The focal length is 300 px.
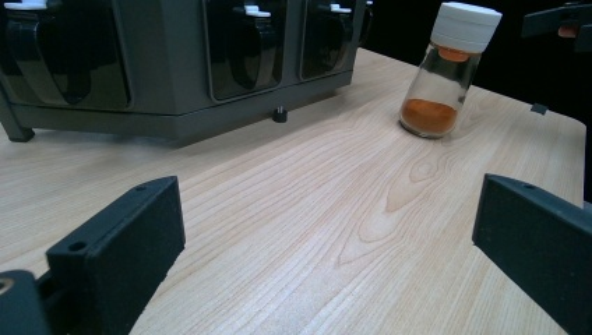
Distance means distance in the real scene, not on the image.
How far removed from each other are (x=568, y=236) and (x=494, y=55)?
754 millimetres

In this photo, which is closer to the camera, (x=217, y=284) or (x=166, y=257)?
(x=166, y=257)

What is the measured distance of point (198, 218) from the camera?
20.4 centimetres

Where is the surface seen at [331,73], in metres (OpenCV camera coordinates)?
(0.041, -0.109, 0.349)

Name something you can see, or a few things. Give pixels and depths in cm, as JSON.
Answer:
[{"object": "jar", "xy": [450, 70], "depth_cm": 30.0}]

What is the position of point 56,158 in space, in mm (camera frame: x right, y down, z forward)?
(-189, -8, 237)

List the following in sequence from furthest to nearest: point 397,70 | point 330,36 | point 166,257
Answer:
point 397,70 > point 330,36 > point 166,257

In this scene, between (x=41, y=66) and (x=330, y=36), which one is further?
(x=330, y=36)

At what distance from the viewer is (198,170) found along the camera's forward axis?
24.6 cm

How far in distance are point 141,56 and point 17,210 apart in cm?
12.7

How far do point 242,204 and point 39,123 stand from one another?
0.18 m

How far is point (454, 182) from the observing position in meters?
0.28

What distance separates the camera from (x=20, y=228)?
0.592 ft

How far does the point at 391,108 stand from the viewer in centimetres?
40.5

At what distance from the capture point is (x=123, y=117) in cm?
23.8

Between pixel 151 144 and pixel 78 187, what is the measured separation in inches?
2.73

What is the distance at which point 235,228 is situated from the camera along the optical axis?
201 mm

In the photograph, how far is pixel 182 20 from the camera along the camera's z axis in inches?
8.08
